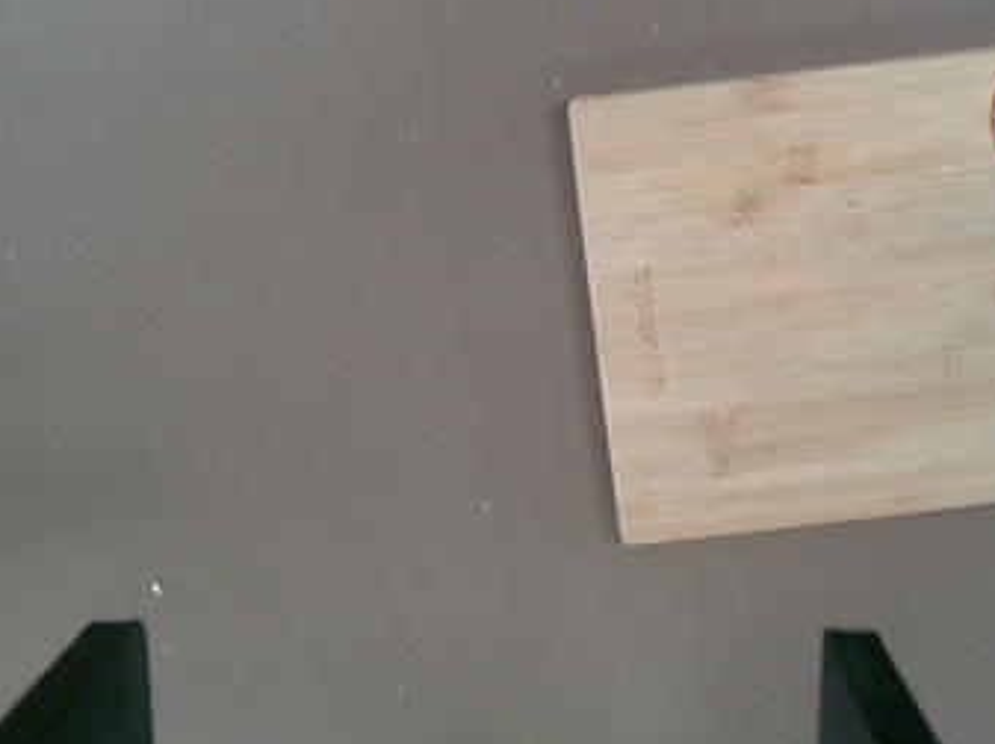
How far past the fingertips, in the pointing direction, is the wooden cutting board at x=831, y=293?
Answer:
Approximately 16.4 inches.
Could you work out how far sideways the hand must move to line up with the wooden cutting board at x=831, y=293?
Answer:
Roughly 5.8 inches to the right for the wooden cutting board at x=831, y=293.
